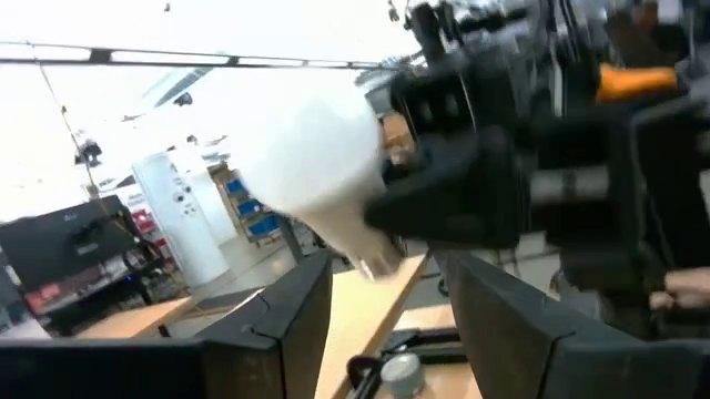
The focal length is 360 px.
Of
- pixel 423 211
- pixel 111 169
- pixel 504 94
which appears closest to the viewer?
pixel 423 211

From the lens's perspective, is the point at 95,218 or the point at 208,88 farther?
the point at 208,88

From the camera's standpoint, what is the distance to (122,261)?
223.7 centimetres

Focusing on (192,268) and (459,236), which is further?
(192,268)

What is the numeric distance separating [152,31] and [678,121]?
4.124 m

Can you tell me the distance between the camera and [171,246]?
177.43 inches

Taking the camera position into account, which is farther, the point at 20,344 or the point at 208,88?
the point at 208,88

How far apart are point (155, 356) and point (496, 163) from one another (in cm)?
16.9

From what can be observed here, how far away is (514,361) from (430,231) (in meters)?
0.093

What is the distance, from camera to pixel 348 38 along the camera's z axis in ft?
13.959

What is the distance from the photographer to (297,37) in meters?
4.063

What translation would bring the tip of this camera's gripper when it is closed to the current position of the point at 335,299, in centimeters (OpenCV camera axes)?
(-7.4, 25.5, 90.5)

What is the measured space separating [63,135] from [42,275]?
2425mm

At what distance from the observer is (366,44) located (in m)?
4.328

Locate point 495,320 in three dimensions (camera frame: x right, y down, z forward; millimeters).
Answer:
(29, 25, 75)

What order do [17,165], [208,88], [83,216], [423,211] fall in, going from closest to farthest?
[423,211] → [83,216] → [17,165] → [208,88]

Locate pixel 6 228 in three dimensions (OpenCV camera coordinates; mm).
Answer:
(-1919, 142, 1940)

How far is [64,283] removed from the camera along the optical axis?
6.819 ft

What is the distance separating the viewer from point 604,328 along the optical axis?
0.202 ft

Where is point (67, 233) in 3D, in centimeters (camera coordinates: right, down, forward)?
(-175.0, 18.3, 213.6)

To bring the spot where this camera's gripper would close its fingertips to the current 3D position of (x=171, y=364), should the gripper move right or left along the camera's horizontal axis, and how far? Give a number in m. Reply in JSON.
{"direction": "left", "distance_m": 0.028}

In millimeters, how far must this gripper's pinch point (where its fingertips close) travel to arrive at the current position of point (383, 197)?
50

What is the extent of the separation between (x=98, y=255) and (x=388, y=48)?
3.707m

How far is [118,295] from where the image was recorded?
7.543 ft

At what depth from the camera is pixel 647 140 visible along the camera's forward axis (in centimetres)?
70.1

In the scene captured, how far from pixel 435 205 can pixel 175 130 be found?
5227 millimetres

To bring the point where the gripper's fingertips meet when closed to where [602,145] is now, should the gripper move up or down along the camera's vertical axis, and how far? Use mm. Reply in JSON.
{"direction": "up", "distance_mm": 46}
